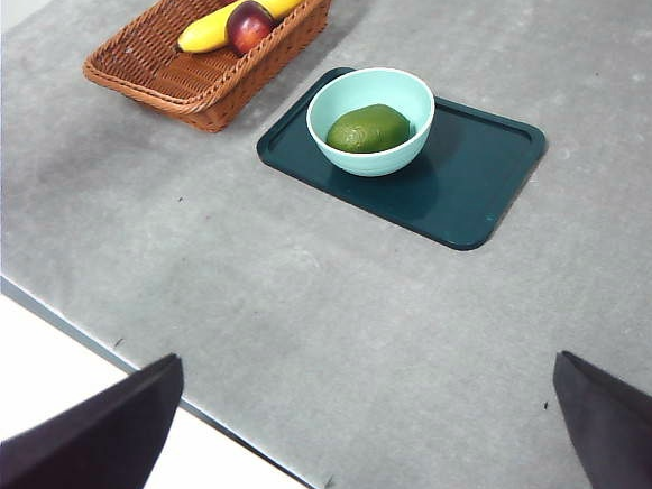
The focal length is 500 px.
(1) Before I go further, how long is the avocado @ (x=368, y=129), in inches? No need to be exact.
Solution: Roughly 3 in.
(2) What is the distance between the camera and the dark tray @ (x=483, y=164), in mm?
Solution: Roughly 493 mm.
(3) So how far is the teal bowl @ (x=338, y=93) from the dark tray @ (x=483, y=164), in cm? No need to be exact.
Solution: Roughly 16 cm.
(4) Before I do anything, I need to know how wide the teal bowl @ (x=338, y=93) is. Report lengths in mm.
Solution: Roughly 119 mm.
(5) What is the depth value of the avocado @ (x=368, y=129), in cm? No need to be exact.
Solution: Roughly 47 cm.
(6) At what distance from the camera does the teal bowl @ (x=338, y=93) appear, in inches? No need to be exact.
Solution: Roughly 20 in.
